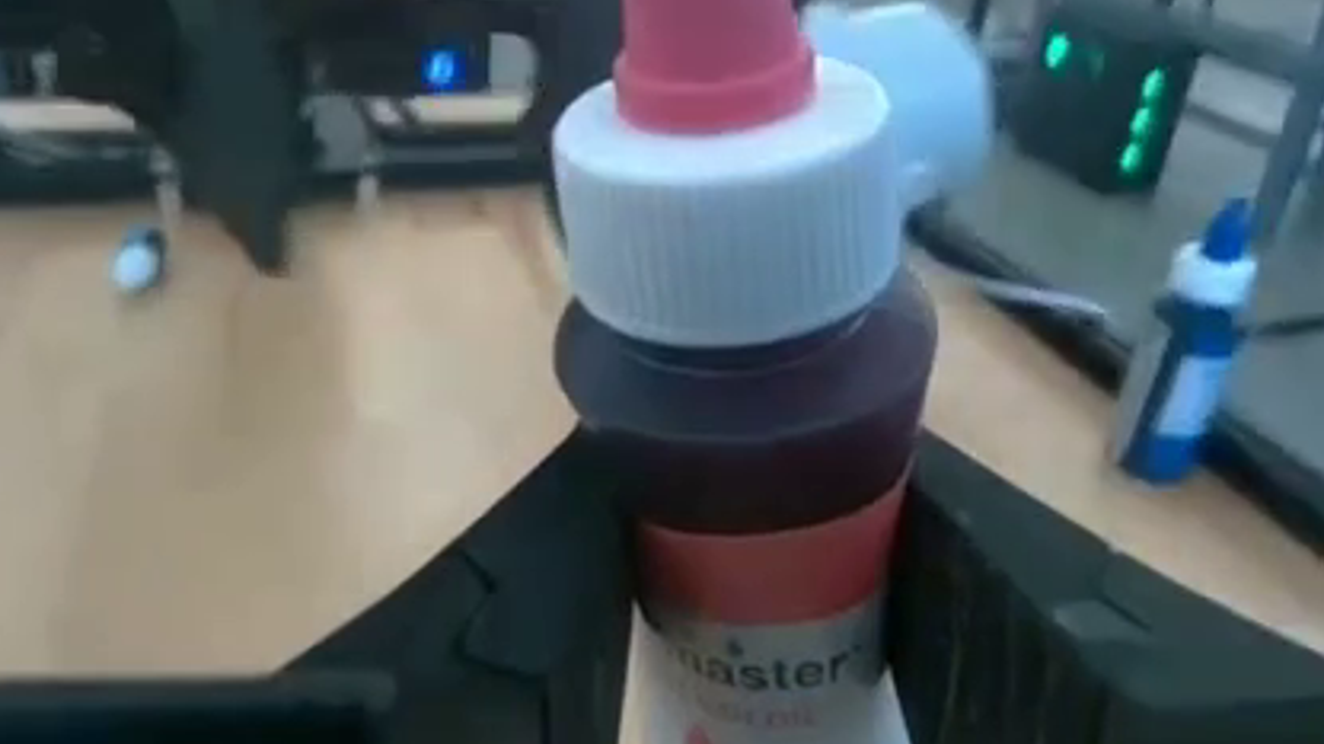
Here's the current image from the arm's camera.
Question: If a cursor moved straight across the picture from right to left, would it pass the blue-capped bottle @ (1169, 397) before the pink-tipped bottle @ (744, 167)?
(A) no
(B) yes
Answer: (B)

Question: If a lamp at the camera lit two equally pale objects, which would get more light, the blue-capped bottle @ (1169, 397) or the pink-tipped bottle @ (744, 167)?
(A) the blue-capped bottle
(B) the pink-tipped bottle
Answer: (B)

Question: Would the blue-capped bottle @ (1169, 397) have to move rightward in the image to sit directly above or below the pink-tipped bottle @ (744, 167)?
(A) no
(B) yes
Answer: (A)

